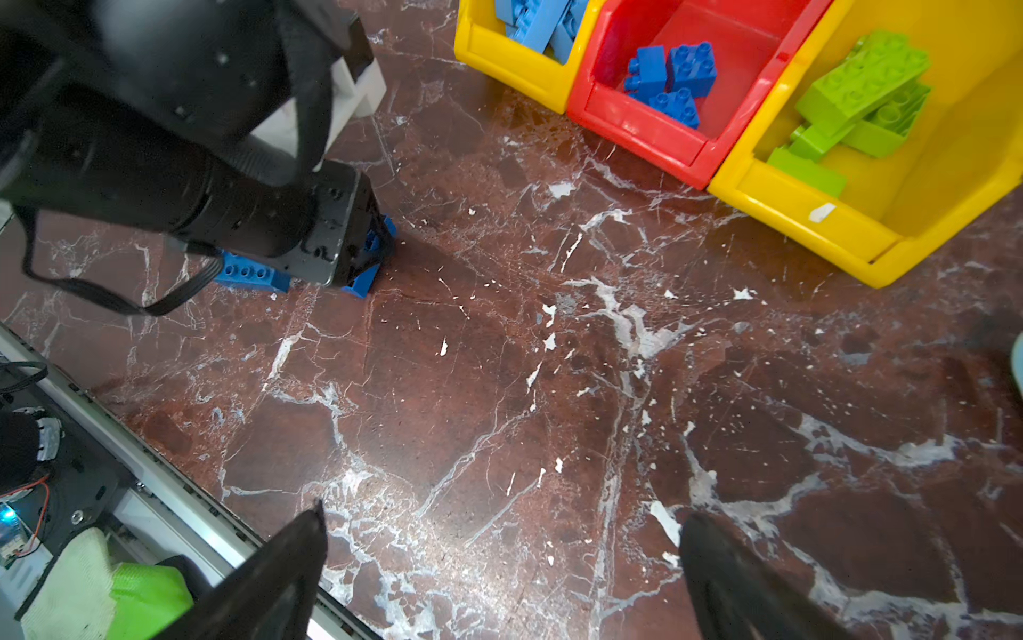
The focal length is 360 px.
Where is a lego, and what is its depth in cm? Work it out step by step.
Position in the image: (694, 70)
Opposite edges: (671, 68), (716, 70)
Apparent size = √((716 - 671)² + (70 - 68)²) = 45 px
Physical size ≈ 3.4 cm
Distance from the camera = focal length · physical size / apparent size = 360 · 3.4 / 45 = 27.2 cm
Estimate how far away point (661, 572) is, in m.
0.227
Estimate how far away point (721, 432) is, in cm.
24.1
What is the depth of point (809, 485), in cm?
22.6
